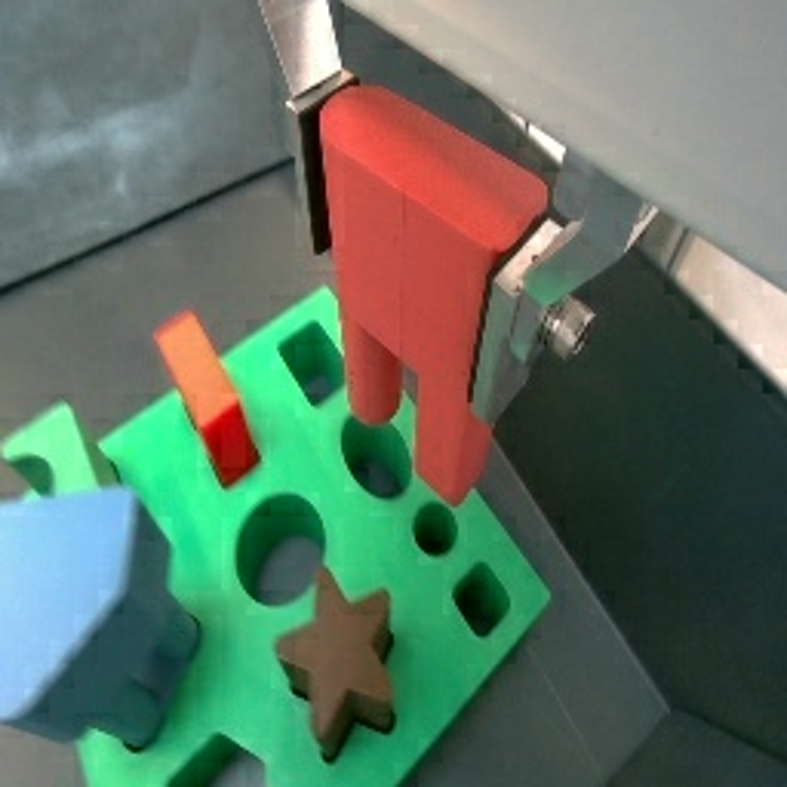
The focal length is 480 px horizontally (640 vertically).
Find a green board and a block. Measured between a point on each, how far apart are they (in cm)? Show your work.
Green board: at (459, 588), depth ≈ 28.8 cm
Block: at (210, 401), depth ≈ 26.4 cm
Offset in the image plane ≈ 16.5 cm
Depth offset = 28.8 − 26.4 = 2.4 cm
Total distance = √(offset in the image plane² + depth offset²) = √(16.5² + 2.4²) = 16.7 cm
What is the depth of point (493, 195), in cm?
11.4
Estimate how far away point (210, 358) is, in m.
0.278
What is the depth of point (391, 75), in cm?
37.2
